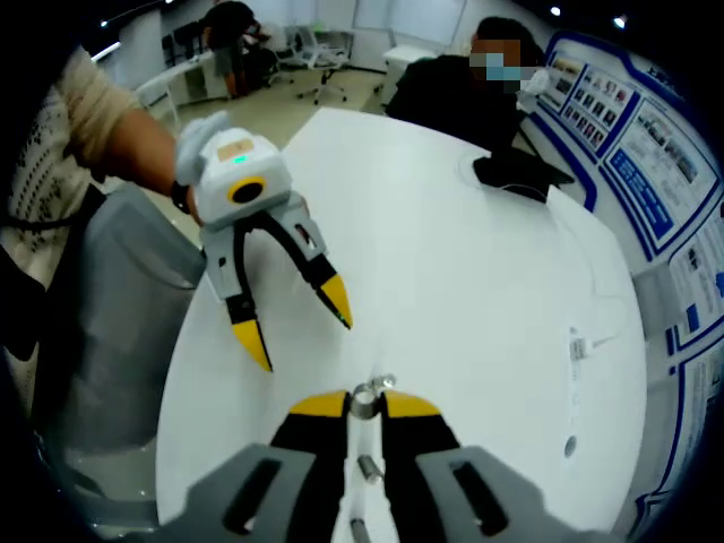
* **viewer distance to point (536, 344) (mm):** 279
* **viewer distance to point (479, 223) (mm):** 368
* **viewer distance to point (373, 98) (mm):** 2203
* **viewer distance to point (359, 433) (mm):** 205
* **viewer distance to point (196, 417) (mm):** 177
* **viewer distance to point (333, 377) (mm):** 229
